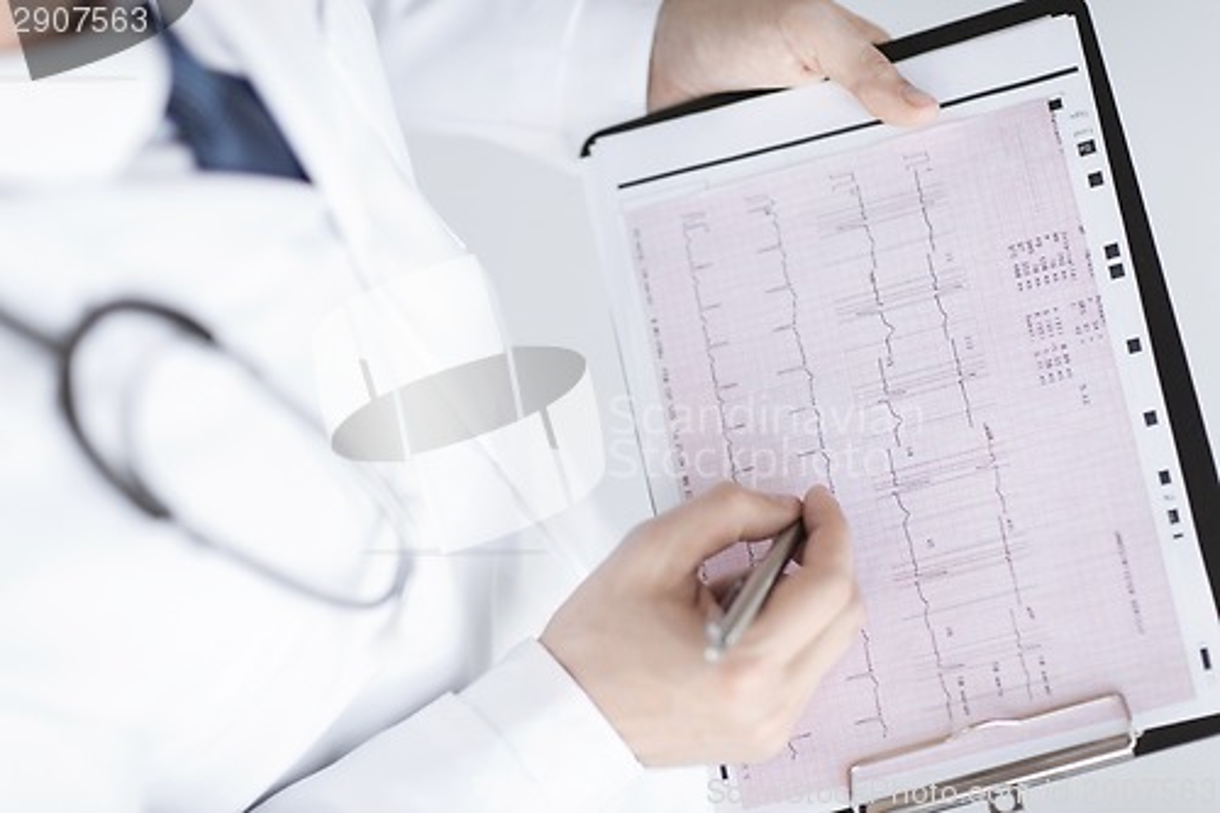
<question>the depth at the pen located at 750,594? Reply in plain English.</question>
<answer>It's roughly 82.9 centimetres from the lens.</answer>
